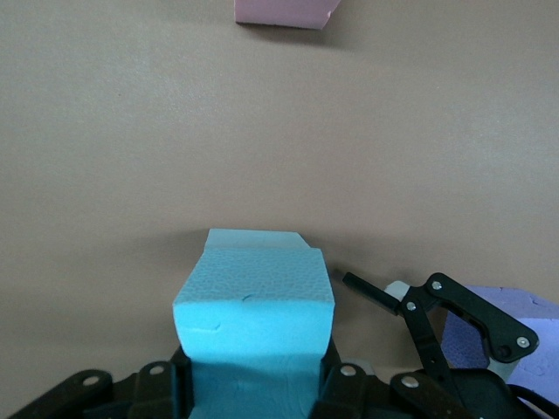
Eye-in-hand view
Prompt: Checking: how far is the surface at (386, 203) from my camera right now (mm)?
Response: 251

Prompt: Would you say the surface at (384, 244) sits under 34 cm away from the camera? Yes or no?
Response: Yes.

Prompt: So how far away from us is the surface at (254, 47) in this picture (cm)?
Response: 22.2

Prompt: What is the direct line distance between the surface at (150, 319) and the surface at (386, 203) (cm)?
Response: 19.0

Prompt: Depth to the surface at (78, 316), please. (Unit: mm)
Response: 234

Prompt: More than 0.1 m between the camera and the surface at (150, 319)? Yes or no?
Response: Yes.

